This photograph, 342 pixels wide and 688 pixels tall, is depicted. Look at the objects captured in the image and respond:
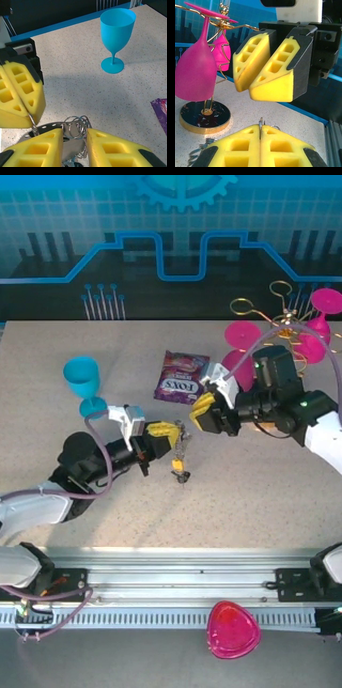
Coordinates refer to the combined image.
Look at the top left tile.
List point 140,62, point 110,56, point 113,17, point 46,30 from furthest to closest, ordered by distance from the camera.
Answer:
1. point 46,30
2. point 110,56
3. point 140,62
4. point 113,17

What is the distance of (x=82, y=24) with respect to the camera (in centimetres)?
63.3

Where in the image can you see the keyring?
(79, 123)

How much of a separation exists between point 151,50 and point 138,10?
28.9 centimetres

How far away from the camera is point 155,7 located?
0.655 meters

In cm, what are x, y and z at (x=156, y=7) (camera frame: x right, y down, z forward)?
(33.2, -34.9, 64.9)

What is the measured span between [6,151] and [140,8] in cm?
78.5

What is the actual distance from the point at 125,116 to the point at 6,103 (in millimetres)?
308

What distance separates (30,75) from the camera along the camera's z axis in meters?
0.129

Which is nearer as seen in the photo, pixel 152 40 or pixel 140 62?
pixel 140 62

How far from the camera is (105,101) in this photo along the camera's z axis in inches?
15.17

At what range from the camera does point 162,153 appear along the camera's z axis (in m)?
0.300

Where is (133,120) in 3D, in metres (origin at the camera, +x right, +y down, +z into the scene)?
(0.124, 0.092, 0.347)

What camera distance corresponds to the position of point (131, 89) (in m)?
0.403

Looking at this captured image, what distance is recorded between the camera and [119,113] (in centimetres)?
36.1

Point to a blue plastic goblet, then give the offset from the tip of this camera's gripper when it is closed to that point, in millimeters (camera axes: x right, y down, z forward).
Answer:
(117,35), offset (84, -149, 233)

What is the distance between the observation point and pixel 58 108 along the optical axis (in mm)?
382

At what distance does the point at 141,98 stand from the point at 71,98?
0.634 feet

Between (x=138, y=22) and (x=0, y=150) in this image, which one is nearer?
(x=0, y=150)
